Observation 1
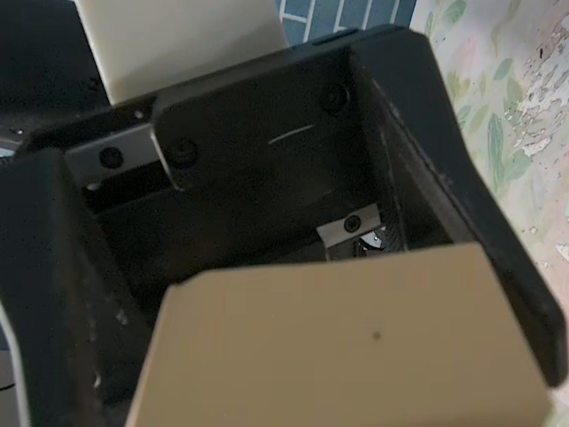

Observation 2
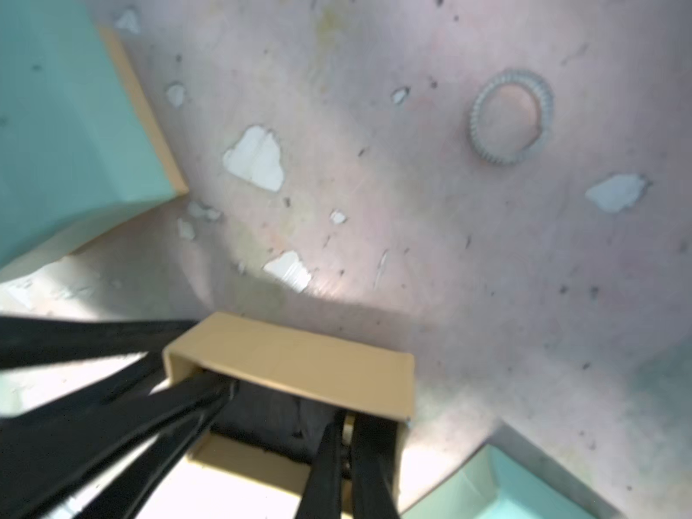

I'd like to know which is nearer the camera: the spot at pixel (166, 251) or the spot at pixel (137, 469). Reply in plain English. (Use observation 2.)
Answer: I'd say the spot at pixel (137, 469).
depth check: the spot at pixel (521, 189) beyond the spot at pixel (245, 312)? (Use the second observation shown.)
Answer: Nope
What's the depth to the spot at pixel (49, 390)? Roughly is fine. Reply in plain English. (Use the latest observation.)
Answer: About 6 in.
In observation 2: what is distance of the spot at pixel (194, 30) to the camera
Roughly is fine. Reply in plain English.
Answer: 3 in from the camera.
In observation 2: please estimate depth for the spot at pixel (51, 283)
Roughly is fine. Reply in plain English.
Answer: About 5 in.
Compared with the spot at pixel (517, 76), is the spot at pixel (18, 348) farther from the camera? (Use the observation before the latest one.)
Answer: Nope
